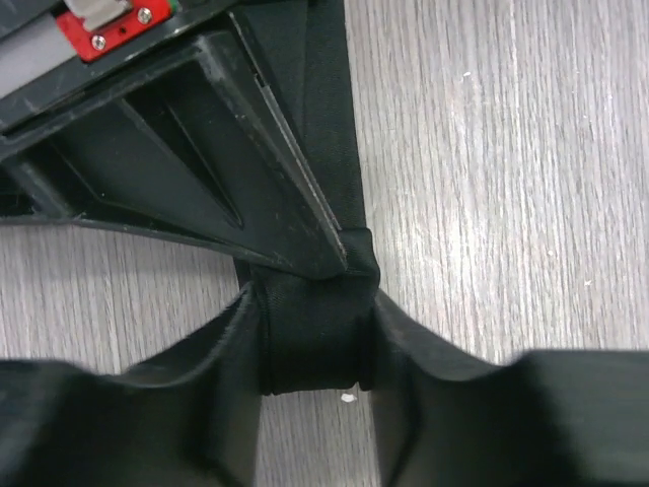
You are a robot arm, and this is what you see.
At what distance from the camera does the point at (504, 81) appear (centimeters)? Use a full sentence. Along the camera's viewing axis, the point at (504, 81) is 15.2 centimetres out.
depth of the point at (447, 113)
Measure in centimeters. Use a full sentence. The point at (447, 113) appears at a camera distance of 15.3 centimetres.
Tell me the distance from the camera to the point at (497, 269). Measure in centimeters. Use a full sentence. The range from the camera to the point at (497, 269) is 15.3 centimetres.
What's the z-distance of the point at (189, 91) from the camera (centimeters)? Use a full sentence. The camera sees the point at (189, 91) at a depth of 8.9 centimetres.
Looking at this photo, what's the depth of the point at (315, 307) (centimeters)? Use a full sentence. The camera sees the point at (315, 307) at a depth of 13.0 centimetres.
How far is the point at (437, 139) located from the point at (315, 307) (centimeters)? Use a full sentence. The point at (437, 139) and the point at (315, 307) sit about 8.0 centimetres from each other.
